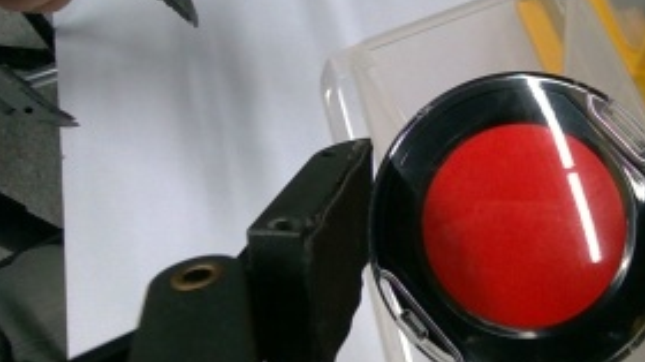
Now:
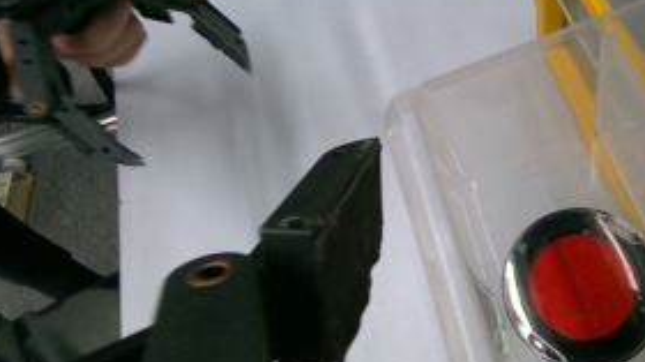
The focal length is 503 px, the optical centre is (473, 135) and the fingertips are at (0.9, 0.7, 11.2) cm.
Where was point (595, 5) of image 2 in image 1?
out of view
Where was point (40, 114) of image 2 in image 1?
out of view
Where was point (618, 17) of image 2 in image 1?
out of view
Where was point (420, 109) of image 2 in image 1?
[361, 69]
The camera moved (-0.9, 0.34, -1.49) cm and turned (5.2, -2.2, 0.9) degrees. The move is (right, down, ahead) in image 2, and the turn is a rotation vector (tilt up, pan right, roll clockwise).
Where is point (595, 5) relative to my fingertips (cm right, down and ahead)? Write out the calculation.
Same point in image 1: out of view, so can't triangulate
Depth by eye ≈ 26.5 cm
Right of the camera = (x - centre x) × depth / focal length = (595 - 473) × 26.5 / 503 = 6.4 cm
Down from the camera = (y - centre y) × depth / focal length = (5 - 135) × 26.5 / 503 = -6.8 cm
From the fingertips = (right, down, depth) - fingertips = (6.4, -6.8, 26.5) - (0.9, 0.7, 11.2) = (5.5, -7.5, 15.3) cm
Between the fingers? no
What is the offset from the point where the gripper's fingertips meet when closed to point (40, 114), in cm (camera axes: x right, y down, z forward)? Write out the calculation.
Same point in image 1: out of view, so can't triangulate
Depth by eye ≈ 23.6 cm
Right of the camera ≈ -20.6 cm
Down from the camera ≈ -1.0 cm
From the fingertips = (right, down, depth) - fingertips = (-20.6, -1.0, 23.6) - (0.9, 0.7, 11.2) = (-21.5, -1.7, 12.4) cm
Between the fingers? no
